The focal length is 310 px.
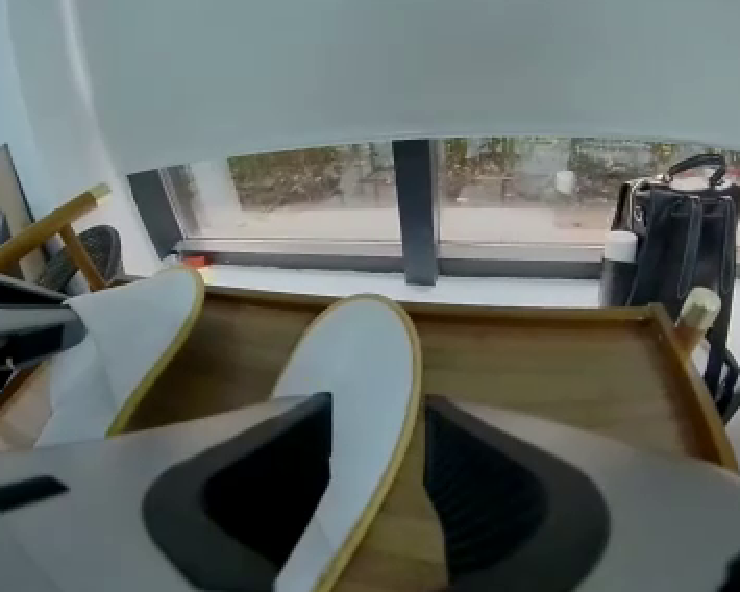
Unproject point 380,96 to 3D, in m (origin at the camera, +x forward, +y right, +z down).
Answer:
(0.486, 0.018, -0.351)

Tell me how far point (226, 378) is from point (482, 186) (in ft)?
2.69

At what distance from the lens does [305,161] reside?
3.015 feet

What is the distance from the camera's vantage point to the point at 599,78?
1.193 feet

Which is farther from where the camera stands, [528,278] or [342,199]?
[342,199]

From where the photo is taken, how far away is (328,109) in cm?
52.4

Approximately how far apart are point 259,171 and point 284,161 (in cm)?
12.0

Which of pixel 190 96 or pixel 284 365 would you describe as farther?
pixel 190 96

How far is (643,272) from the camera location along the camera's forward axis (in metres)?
0.48

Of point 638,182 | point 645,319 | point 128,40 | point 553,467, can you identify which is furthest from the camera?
point 128,40

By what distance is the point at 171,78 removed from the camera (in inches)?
21.79

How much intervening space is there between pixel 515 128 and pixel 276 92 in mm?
463

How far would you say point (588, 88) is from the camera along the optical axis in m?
0.38

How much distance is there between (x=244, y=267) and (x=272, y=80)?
0.61m

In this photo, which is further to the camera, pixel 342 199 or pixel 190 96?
pixel 342 199

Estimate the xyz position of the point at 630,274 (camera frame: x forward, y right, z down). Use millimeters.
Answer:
(501, 500, -25)

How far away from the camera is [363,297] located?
0.889 ft

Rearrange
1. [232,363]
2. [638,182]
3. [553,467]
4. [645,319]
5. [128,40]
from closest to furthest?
[553,467], [645,319], [232,363], [638,182], [128,40]

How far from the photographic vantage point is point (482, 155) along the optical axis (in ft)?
2.56

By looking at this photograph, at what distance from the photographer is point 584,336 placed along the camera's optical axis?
22.2 cm

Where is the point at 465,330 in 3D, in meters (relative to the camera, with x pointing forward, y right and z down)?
(0.254, 0.078, 0.029)

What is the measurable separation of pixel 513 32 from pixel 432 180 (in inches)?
12.69

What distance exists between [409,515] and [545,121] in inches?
22.38
